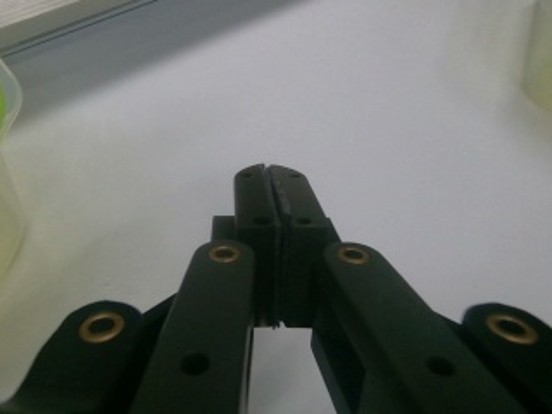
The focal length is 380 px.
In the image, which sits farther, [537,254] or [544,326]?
[537,254]

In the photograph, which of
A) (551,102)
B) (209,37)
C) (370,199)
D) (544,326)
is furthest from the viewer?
(551,102)

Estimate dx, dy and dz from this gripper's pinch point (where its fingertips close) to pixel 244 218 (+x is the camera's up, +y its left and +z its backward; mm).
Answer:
(-1, 7, 22)

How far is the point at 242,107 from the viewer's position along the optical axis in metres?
0.18

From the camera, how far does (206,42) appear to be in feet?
0.65

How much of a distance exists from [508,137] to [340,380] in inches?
7.51

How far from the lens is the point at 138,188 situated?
0.490ft

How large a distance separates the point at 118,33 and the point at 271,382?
0.18 m

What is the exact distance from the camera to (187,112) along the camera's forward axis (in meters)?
0.17

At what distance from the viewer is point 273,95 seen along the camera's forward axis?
0.19 m

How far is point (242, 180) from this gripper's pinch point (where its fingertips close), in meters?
0.01

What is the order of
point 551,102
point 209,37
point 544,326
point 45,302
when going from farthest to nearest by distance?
point 551,102 > point 209,37 > point 45,302 > point 544,326

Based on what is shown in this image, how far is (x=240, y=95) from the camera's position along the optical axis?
18.6 centimetres

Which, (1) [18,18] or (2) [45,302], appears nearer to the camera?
(2) [45,302]

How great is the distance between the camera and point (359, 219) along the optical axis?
0.17m

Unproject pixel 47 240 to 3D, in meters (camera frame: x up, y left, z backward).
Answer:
(-0.012, 0.085, -0.131)

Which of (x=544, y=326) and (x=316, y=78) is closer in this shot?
(x=544, y=326)

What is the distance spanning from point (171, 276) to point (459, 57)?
0.700ft

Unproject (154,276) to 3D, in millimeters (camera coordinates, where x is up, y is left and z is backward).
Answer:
(-26, 45, -134)

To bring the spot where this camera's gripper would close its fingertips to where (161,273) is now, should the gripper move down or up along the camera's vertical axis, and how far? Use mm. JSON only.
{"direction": "down", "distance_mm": 22}

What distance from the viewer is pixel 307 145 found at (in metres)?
0.18

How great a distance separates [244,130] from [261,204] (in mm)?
86

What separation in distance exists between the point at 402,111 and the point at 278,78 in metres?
0.07

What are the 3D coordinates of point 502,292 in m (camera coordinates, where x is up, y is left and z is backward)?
(-0.035, -0.093, -0.163)

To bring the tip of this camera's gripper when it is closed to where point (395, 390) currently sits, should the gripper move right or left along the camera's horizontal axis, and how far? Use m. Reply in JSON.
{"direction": "right", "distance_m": 0.017}

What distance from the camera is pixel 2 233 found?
0.421 feet

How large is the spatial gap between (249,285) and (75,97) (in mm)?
145
